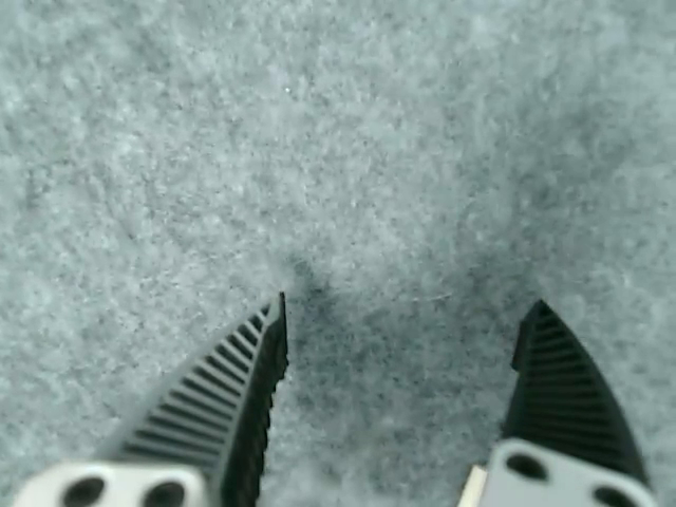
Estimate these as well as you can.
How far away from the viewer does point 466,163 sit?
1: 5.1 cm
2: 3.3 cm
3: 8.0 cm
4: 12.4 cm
4
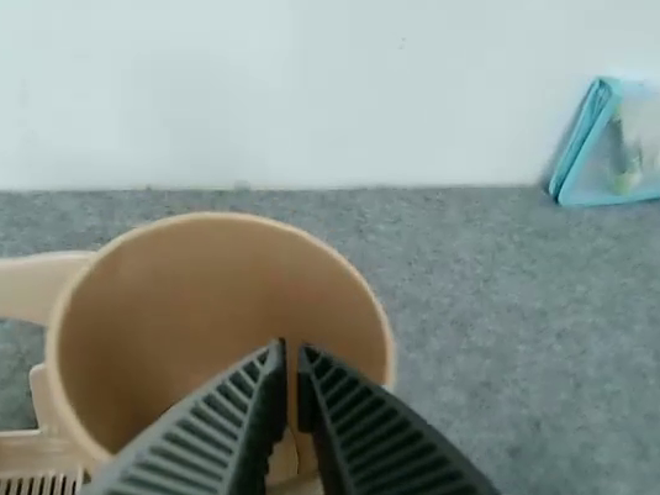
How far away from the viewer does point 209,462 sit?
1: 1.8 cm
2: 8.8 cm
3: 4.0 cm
2
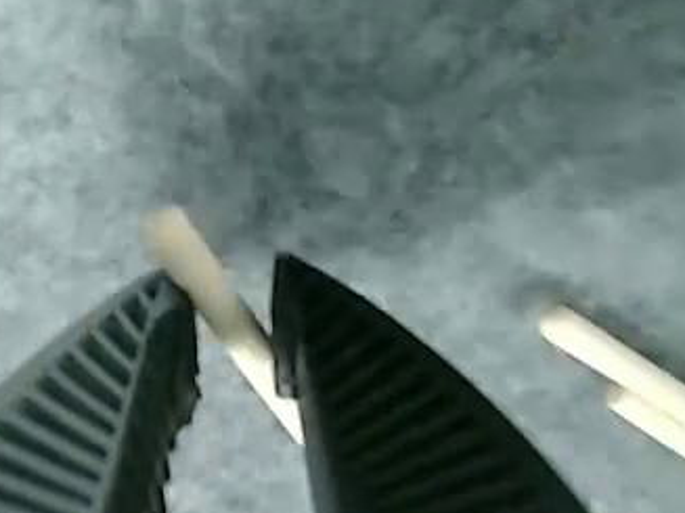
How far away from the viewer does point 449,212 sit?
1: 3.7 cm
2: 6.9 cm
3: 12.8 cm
3
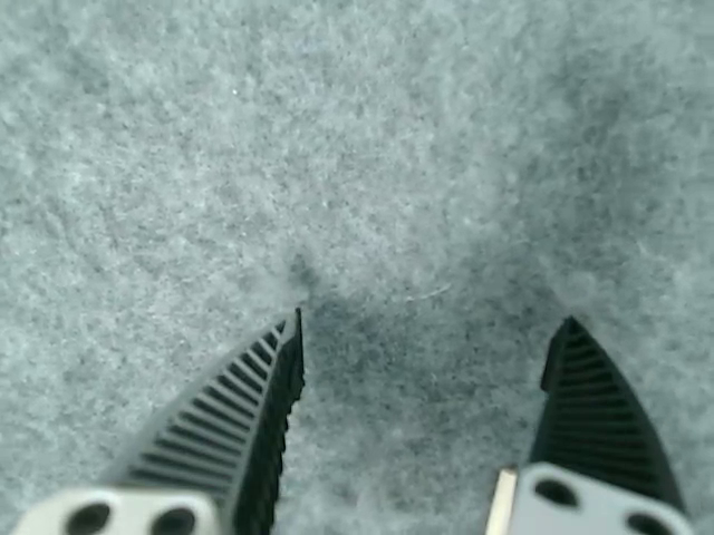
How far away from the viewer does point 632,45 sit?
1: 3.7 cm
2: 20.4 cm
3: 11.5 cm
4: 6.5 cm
3
